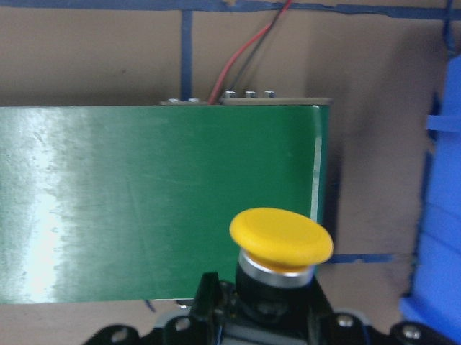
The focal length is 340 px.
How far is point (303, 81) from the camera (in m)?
0.31
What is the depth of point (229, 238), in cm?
26.3
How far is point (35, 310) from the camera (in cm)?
33.9
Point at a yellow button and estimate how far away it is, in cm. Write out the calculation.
Pixel: (282, 240)
Edges: (232, 222), (328, 258)
Span in the image = sqrt((328 - 232)^2 + (258 - 222)^2) = 103 px
Actual span ≈ 4.0 cm
Distance = focal length * actual span / span in the image = 340 * 4.0 / 103 = 13.2 cm
